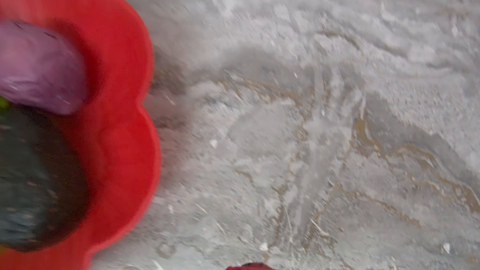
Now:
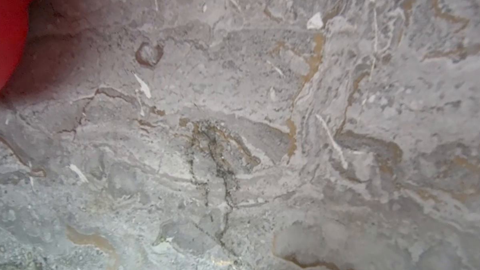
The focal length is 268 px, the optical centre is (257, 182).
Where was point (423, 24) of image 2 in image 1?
[313, 257]
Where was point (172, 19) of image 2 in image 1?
[183, 231]
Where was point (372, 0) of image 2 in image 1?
[291, 241]
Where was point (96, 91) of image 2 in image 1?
[123, 267]
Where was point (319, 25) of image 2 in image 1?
[266, 249]
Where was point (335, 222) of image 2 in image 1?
out of view
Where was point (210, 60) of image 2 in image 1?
[205, 258]
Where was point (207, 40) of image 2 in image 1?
[204, 247]
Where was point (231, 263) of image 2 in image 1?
out of view
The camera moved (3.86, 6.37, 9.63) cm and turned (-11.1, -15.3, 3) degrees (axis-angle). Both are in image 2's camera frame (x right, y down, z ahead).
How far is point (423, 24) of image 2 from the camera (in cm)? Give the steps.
Same point in image 1: (313, 257)
Lens distortion: small, but non-square pixels can throw off triangulation
Estimated depth ≈ 9.5 cm
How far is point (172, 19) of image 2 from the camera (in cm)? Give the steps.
Same point in image 1: (183, 231)
Lens distortion: small, but non-square pixels can throw off triangulation
Estimated depth ≈ 11.9 cm
